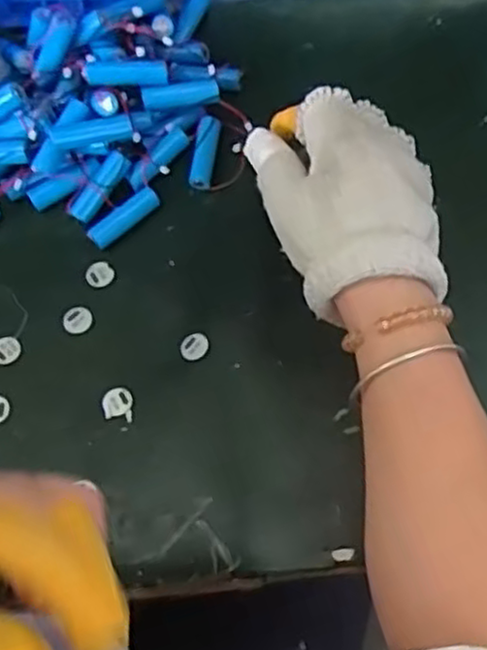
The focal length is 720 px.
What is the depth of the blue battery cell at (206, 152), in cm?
47.8
